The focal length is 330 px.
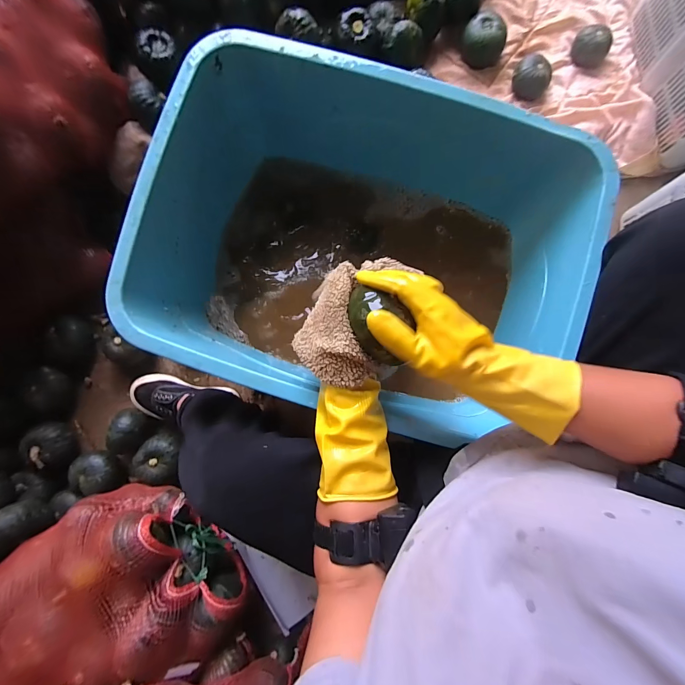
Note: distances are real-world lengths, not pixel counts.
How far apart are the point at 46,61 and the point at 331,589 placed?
0.91 meters

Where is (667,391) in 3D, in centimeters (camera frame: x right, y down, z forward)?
(27.3, 4.1, 26.2)

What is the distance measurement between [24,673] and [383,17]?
1.31m

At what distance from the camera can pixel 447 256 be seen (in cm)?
60.5

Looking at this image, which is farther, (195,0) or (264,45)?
(195,0)

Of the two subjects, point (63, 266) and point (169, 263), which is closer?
point (169, 263)

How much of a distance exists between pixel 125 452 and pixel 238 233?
1.846 ft

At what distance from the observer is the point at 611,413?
287 mm

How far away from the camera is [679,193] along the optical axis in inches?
21.58

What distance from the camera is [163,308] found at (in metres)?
0.51

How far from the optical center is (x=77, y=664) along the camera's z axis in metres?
0.52

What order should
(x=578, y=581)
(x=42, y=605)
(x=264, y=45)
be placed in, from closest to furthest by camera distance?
1. (x=578, y=581)
2. (x=264, y=45)
3. (x=42, y=605)

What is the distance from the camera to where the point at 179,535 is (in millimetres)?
608

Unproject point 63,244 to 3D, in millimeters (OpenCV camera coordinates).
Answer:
(-558, -198, 680)

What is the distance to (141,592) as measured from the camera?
544 mm

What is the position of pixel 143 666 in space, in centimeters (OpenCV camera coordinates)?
(-30.2, 49.7, 51.4)

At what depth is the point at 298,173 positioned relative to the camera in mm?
615

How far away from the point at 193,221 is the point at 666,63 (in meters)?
0.95

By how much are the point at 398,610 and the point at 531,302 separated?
0.45 m

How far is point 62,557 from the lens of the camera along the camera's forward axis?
1.787 ft

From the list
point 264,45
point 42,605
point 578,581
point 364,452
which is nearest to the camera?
point 578,581

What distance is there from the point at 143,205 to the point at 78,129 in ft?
1.24

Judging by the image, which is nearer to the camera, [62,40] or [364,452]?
[364,452]
